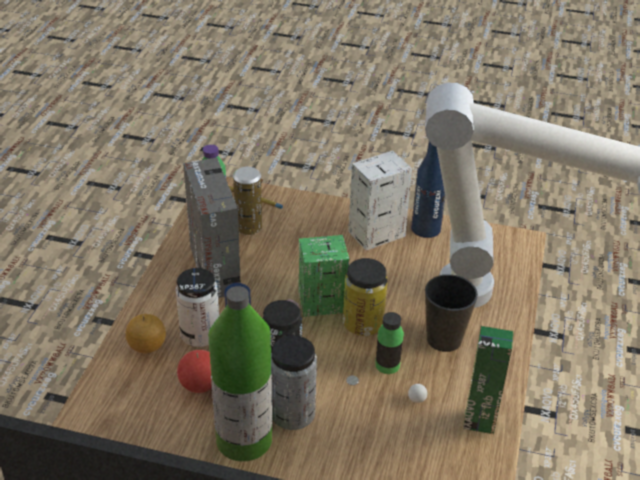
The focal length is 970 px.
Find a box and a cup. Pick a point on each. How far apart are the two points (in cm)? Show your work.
Box: pixel (322, 274), depth ≈ 166.8 cm
Cup: pixel (445, 321), depth ≈ 161.0 cm
Gap in the image plane ≈ 21.8 cm
Depth gap = 166.8 - 161.0 = 5.8 cm
Straight-line distance = √(gap in the image plane² + depth gap²) = √(21.8² + 5.8²) = 22.6 cm
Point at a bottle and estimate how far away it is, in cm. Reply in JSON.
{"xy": [428, 196], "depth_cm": 183.9}
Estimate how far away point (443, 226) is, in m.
1.934
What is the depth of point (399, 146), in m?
3.414
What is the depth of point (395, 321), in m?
1.567
